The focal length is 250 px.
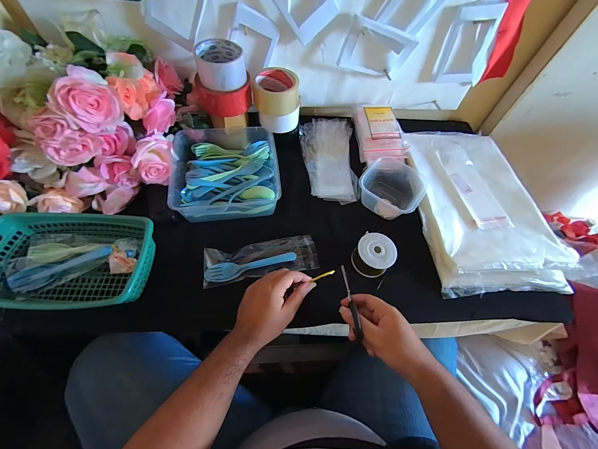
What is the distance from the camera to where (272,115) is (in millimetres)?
542

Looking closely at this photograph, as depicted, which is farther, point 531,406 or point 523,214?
point 531,406

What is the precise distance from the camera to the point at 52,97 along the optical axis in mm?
341

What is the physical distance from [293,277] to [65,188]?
435 mm

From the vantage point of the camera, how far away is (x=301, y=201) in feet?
1.752

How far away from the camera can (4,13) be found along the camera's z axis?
472 mm

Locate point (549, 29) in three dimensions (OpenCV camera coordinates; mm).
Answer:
(551, -429, 557)

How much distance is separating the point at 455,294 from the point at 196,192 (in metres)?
0.519

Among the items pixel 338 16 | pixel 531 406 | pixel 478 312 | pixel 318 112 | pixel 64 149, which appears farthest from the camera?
pixel 531 406

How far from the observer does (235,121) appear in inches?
21.61

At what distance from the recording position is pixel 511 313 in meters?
0.451

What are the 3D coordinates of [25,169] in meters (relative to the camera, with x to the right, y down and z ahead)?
(-0.466, -0.094, 0.431)

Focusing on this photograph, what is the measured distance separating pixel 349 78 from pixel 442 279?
1.567 ft

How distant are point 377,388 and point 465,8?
734 millimetres

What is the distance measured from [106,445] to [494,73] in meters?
1.052

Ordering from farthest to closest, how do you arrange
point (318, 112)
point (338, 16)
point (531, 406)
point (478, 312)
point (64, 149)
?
point (531, 406)
point (318, 112)
point (338, 16)
point (478, 312)
point (64, 149)

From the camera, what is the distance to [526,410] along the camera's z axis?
0.806 metres

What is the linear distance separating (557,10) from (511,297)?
2.020 feet

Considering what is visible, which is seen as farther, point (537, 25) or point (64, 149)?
point (537, 25)

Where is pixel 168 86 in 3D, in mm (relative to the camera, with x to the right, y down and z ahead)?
(-256, -271, 497)

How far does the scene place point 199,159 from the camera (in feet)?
1.782

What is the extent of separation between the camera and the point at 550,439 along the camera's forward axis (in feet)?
2.659

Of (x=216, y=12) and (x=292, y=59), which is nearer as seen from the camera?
(x=216, y=12)
